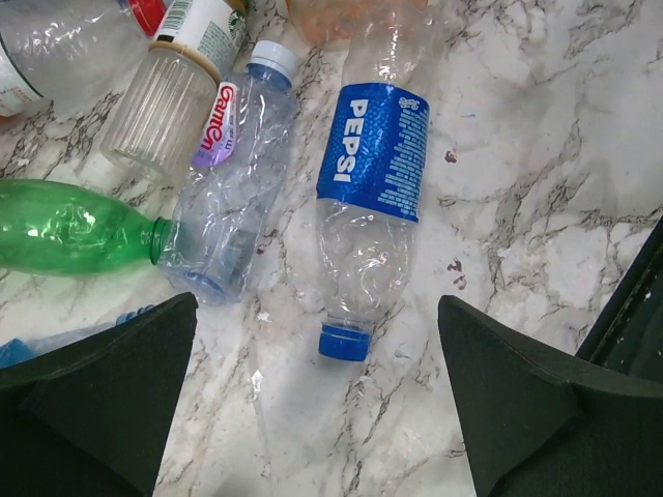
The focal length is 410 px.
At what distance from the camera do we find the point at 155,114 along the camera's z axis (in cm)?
26.1

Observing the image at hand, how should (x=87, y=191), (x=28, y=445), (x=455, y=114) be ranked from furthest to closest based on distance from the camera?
(x=455, y=114)
(x=87, y=191)
(x=28, y=445)

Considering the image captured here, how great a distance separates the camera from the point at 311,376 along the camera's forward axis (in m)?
0.262

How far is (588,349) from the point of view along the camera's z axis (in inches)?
10.14

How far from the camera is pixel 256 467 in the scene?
0.825 ft

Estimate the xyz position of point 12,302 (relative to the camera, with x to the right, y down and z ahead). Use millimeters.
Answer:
(-226, 34, 281)

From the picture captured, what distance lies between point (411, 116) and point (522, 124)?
10.0 centimetres

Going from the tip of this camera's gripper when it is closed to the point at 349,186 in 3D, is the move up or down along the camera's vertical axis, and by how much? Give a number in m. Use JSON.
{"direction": "up", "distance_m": 0.058}

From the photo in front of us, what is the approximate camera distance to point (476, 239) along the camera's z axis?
0.276 meters

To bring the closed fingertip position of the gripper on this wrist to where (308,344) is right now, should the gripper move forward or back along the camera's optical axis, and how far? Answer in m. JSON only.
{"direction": "forward", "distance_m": 0.117}

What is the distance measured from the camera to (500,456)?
0.095 m

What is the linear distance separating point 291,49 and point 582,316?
28.5 cm

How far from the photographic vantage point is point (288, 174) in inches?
11.51

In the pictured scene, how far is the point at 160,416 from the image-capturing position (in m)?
0.119

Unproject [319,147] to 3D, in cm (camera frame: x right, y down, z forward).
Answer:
(-1.1, -7.7, 29.6)

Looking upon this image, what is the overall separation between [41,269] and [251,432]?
16.3 cm

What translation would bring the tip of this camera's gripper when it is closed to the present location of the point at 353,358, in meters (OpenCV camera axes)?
(0.018, 0.043, 0.088)

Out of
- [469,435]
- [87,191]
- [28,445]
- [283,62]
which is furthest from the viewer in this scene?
[283,62]

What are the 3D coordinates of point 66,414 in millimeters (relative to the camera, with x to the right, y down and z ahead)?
(-52, 31, 77)

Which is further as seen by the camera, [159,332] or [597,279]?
[597,279]

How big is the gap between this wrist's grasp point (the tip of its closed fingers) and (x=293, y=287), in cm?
12.8

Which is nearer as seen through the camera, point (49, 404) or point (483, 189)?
point (49, 404)

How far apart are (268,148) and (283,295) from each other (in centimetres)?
10.2

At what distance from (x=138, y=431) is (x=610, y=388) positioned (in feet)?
0.352

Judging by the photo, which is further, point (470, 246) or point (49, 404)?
point (470, 246)

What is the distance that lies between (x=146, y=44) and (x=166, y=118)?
86 millimetres

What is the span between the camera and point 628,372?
0.253 metres
